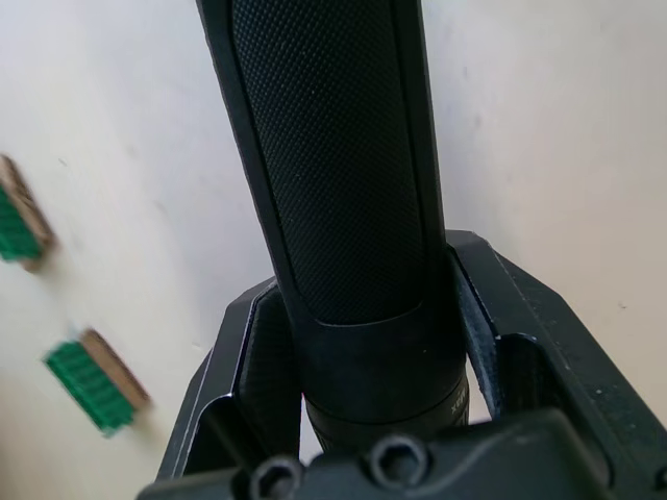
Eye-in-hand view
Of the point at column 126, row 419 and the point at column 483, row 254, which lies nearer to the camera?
point at column 483, row 254
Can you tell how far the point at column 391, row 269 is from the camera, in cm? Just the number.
6.6
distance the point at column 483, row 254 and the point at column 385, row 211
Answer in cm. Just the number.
2.3
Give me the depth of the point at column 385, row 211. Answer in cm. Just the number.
6.3
